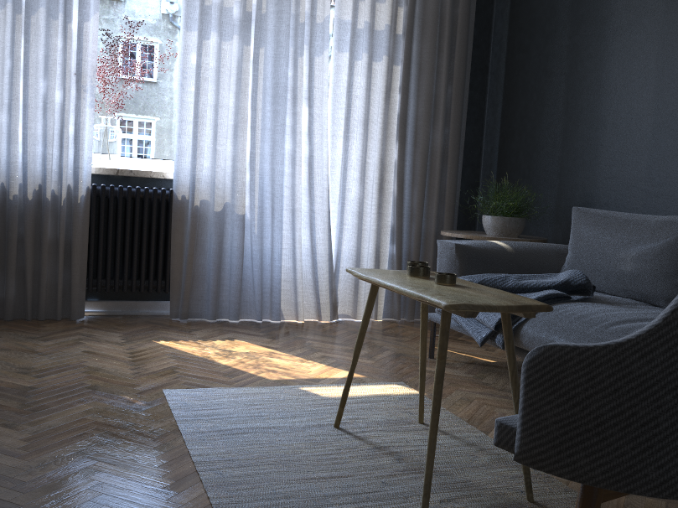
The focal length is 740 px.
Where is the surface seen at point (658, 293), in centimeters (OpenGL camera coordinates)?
(129, -16, -298)

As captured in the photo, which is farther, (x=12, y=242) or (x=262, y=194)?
(x=262, y=194)

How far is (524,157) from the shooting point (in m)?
4.57

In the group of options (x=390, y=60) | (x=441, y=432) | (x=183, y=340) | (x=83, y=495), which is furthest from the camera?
(x=390, y=60)

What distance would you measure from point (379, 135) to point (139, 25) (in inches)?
61.6

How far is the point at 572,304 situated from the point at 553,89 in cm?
186

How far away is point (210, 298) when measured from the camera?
4274 millimetres

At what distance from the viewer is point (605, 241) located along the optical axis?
10.8 ft

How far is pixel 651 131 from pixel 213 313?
253cm

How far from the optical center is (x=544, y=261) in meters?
3.64

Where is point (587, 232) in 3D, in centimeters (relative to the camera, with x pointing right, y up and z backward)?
(115, 10, -341)

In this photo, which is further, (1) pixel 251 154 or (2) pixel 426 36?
(2) pixel 426 36

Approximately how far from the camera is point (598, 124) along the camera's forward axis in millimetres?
3925

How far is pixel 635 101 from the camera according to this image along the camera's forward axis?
144 inches

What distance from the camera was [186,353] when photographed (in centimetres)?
346

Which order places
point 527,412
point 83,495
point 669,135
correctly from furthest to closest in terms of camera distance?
point 669,135 → point 83,495 → point 527,412

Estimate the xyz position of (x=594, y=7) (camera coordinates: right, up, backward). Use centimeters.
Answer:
(138, 133, -398)

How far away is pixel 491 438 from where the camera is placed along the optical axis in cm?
251

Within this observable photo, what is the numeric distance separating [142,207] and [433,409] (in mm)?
2815

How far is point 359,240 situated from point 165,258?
1.16 m

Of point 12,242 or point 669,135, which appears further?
point 12,242

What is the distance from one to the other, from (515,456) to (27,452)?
1.48 metres

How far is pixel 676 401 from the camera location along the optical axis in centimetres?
114
